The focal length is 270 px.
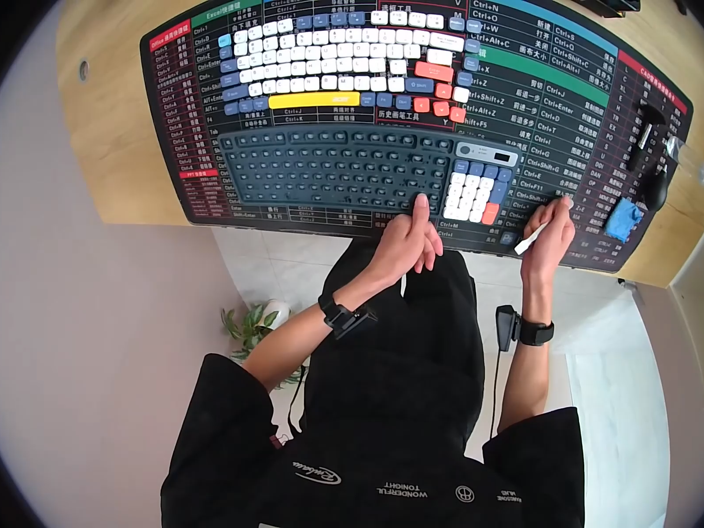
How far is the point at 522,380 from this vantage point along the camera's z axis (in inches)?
12.74

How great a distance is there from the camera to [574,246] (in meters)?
0.347

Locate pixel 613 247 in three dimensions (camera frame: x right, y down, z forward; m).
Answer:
(0.470, -0.036, 0.314)

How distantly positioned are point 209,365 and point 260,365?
0.255 ft

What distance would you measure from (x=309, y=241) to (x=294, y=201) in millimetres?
1218

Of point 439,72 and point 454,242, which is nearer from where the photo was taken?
point 439,72

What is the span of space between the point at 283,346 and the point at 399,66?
0.380 meters

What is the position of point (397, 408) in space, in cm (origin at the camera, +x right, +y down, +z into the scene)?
(6.8, 22.6, 37.4)

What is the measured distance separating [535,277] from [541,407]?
0.208 meters

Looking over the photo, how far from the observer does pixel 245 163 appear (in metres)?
0.349

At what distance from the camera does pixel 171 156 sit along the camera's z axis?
37.2 centimetres

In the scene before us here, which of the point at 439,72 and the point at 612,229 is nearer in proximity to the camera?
the point at 439,72

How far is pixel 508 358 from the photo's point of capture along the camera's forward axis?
36.1 cm

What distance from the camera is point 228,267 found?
1.926 meters

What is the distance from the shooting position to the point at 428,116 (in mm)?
274

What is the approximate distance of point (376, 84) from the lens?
0.252 meters

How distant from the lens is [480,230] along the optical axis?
37.6 cm

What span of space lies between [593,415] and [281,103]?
2.617 m

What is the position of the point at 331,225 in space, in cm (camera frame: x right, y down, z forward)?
(-3.3, -6.2, 43.5)

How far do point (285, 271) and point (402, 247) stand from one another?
5.315 feet
